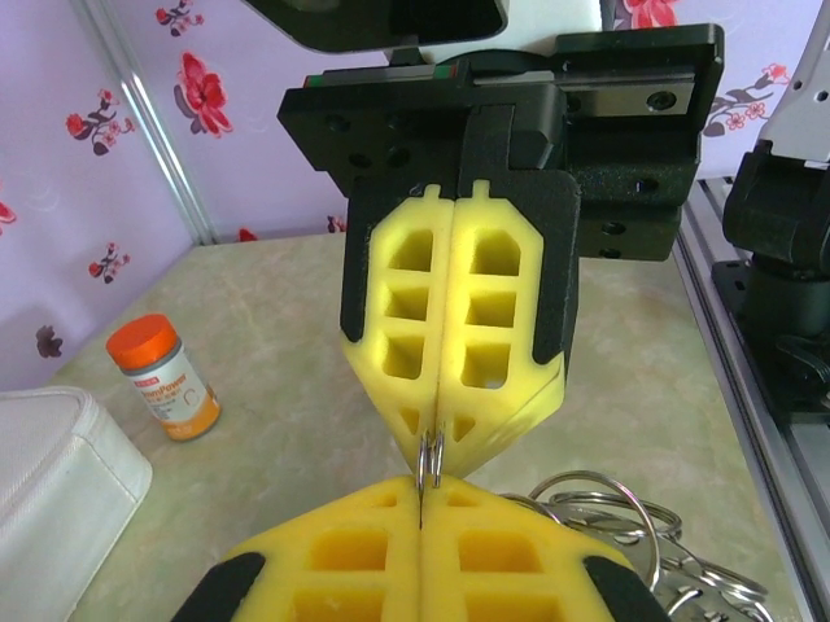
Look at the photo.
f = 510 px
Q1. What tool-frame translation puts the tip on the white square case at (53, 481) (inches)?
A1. left: 9.6; down: 7.4; forward: 6.4

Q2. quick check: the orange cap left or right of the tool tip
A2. left

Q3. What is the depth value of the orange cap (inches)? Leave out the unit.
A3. 15.9

